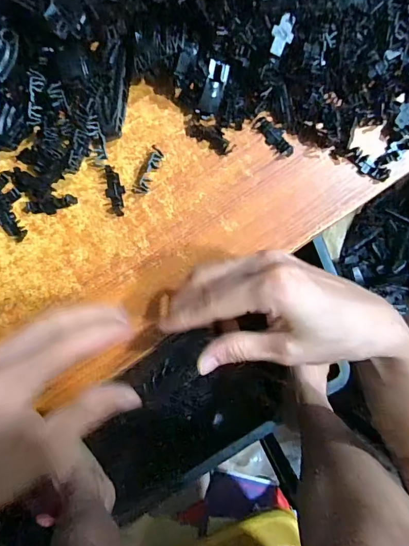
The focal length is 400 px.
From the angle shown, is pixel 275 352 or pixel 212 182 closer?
pixel 275 352

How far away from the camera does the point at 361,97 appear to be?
289 millimetres

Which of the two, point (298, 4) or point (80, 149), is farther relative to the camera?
point (80, 149)

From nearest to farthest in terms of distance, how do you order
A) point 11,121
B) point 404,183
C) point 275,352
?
point 275,352, point 11,121, point 404,183

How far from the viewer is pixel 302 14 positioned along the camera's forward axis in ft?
0.82

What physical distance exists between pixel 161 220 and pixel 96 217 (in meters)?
0.05

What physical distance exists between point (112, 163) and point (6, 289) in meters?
0.12

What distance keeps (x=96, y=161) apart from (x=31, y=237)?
0.237 ft

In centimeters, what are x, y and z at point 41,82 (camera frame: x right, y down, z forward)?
(-11.0, -12.8, 26.0)

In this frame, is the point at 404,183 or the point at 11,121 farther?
the point at 404,183

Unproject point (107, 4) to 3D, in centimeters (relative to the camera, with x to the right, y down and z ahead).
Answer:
(-6.0, -16.6, 23.8)

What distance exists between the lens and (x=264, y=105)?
28.9cm

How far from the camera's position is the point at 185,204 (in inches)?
11.58

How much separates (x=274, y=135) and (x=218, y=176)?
52mm

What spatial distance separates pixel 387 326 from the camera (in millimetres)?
241

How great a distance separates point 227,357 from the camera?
0.24 meters

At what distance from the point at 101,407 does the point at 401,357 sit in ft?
0.60

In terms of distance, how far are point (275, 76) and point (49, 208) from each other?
0.610ft

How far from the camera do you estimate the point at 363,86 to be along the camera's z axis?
286 millimetres

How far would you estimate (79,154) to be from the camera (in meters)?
0.28

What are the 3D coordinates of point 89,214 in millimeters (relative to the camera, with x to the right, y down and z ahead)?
(-84, -43, 289)

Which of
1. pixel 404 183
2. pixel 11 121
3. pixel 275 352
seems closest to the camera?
pixel 275 352

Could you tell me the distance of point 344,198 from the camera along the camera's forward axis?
30.2 centimetres
